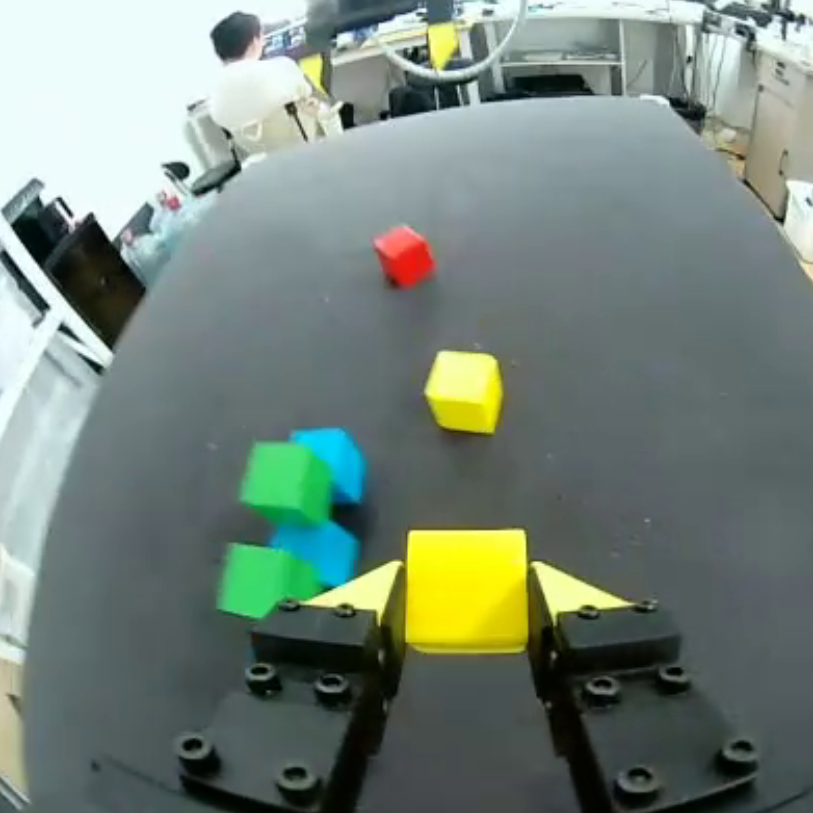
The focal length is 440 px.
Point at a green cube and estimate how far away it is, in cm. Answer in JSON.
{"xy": [285, 485], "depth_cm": 17.5}
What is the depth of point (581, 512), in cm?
20.8
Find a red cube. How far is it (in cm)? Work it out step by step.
Position in the image: (406, 252)
Edge pixels: (382, 267), (427, 244)
Apparent span = √((427 - 382)² + (267 - 244)²) = 51 px
Actual span ≈ 3.7 cm
Distance = focal length × actual span / apparent span = 440 × 3.7 / 51 = 31.9 cm
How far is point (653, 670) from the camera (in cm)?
6.6
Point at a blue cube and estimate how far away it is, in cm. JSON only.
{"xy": [335, 450], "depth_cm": 21.5}
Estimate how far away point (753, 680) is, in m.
0.140
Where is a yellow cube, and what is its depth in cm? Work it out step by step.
Position in the image: (466, 377)
Edge pixels: (458, 428), (469, 352)
Apparent span = √((469 - 458)² + (428 - 352)²) = 77 px
Actual span ≈ 4.1 cm
Distance = focal length × actual span / apparent span = 440 × 4.1 / 77 = 23.4 cm
